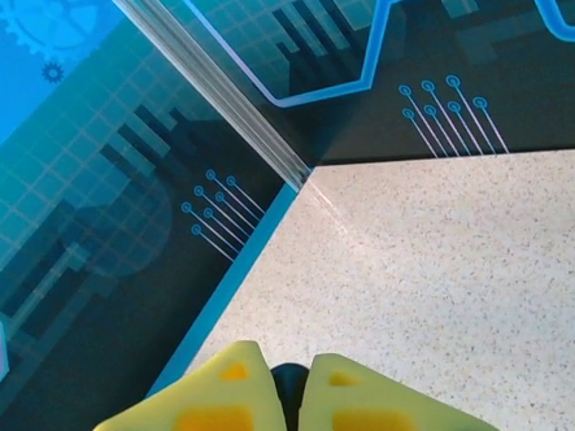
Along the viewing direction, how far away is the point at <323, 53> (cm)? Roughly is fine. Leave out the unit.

69

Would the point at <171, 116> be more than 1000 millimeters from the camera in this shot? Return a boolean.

false

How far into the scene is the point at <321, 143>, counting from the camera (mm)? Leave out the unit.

891

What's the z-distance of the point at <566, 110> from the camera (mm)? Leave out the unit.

557

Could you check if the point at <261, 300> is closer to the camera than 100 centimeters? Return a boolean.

true

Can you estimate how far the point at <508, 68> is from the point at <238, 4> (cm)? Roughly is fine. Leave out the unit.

37

